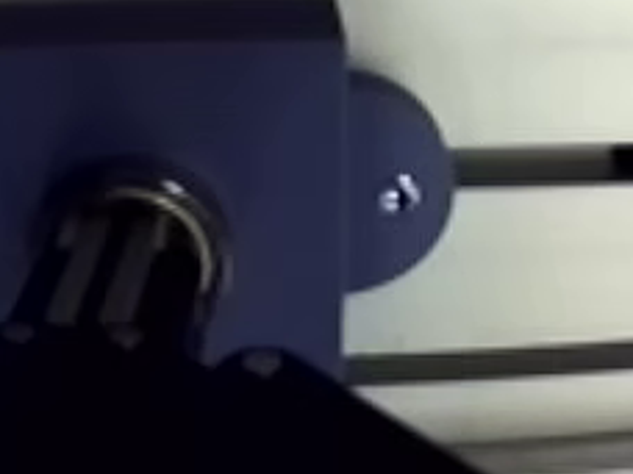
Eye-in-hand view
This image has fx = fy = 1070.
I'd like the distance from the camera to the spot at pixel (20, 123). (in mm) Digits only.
176
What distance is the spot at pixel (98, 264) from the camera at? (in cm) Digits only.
15.9
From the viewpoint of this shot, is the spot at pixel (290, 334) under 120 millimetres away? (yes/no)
no
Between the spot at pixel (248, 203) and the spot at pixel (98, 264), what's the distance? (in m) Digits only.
0.036
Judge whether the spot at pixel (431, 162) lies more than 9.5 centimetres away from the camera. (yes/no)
yes
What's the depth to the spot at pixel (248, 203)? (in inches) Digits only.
7.3
